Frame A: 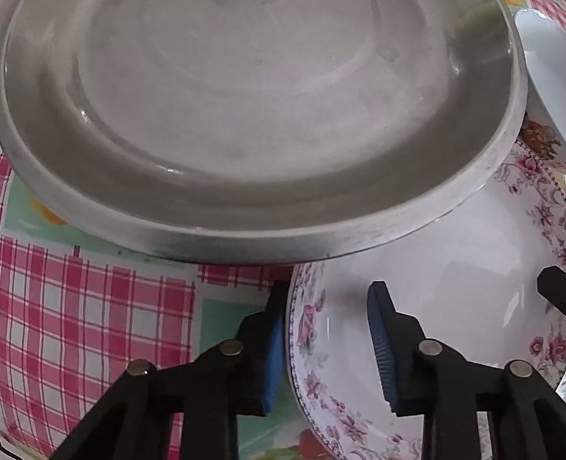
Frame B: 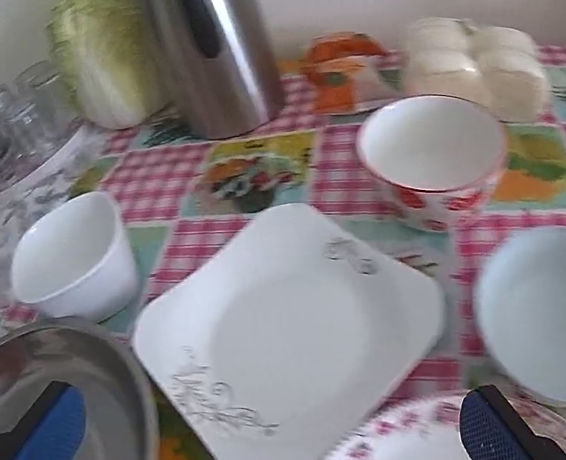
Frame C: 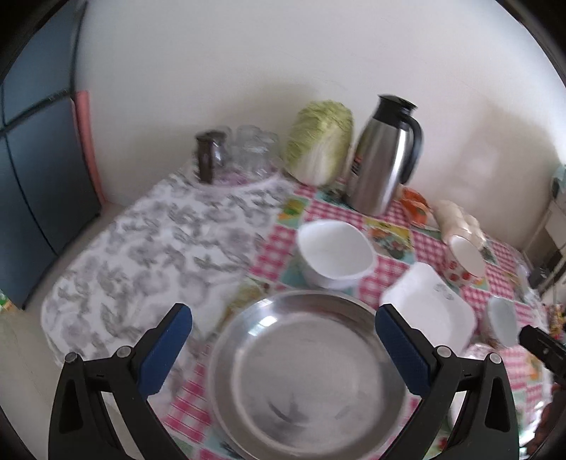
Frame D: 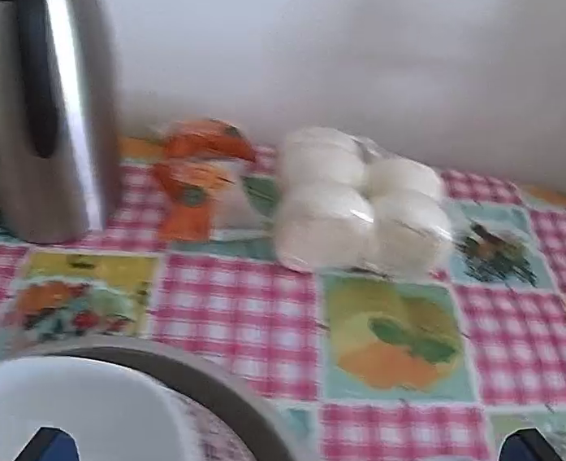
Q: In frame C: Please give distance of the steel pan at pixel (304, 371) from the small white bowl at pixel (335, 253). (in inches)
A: 6.9 inches
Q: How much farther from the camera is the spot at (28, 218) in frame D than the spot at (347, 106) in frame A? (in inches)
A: 10.8 inches
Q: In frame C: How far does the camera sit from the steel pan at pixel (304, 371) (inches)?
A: 9.0 inches
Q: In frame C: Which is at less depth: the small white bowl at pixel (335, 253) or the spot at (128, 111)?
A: The small white bowl at pixel (335, 253)
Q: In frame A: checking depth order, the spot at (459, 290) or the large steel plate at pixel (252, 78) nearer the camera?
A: The large steel plate at pixel (252, 78)
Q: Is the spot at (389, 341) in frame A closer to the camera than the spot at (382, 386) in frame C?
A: Yep
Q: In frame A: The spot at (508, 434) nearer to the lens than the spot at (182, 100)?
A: Yep
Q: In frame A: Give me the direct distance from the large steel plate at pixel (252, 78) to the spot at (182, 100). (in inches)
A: 1.1 inches
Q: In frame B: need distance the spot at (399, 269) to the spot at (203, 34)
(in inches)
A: 10.1 inches
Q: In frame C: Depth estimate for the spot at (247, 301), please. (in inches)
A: 11.5 inches
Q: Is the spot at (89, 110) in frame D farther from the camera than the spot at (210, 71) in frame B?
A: Nope
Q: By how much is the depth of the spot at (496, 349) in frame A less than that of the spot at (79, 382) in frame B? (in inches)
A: 7.1 inches
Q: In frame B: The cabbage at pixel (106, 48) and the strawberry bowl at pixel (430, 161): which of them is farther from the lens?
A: The cabbage
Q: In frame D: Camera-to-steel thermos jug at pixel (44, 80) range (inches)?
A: 10.6 inches
